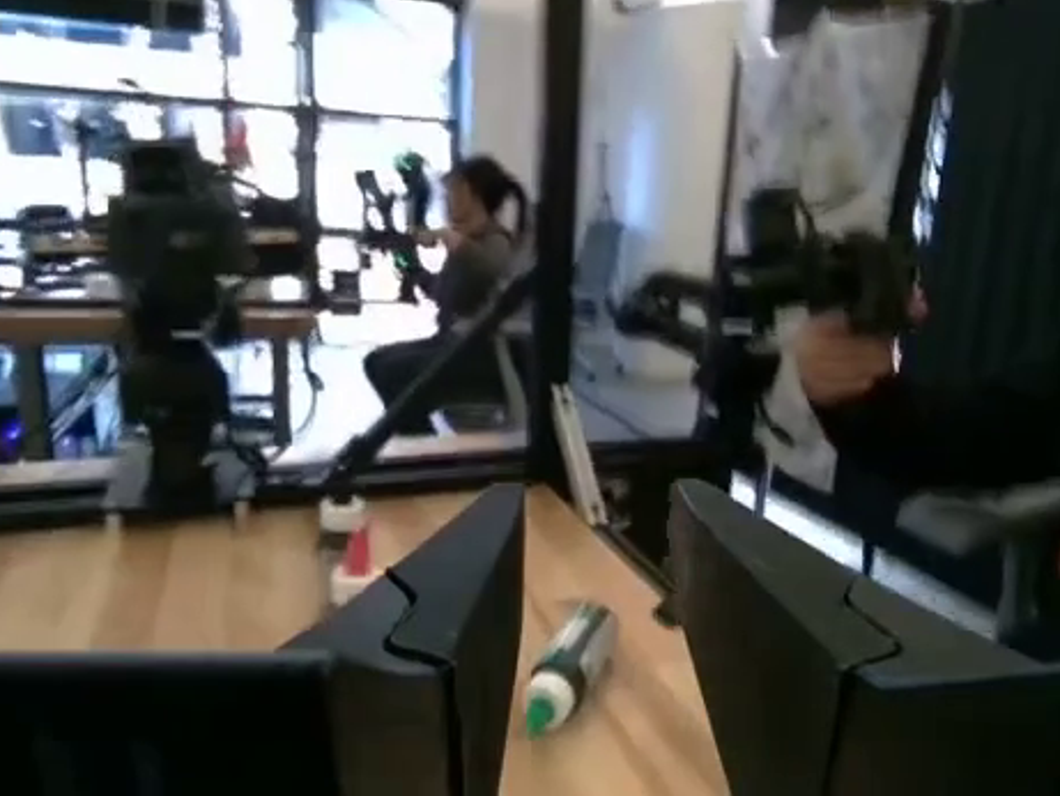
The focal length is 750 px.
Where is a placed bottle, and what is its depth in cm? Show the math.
Pixel: (569, 668)
Edges: (542, 654), (592, 688)
Size in pixels = √((592 − 542)² + (688 − 654)²) = 60 px
True size ≈ 3.5 cm
Depth = focal length × true size ÷ size in pixels = 750 × 3.5 ÷ 60 = 43.8 cm
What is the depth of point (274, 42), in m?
3.646
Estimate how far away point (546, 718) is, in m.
0.409
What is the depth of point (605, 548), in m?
0.659
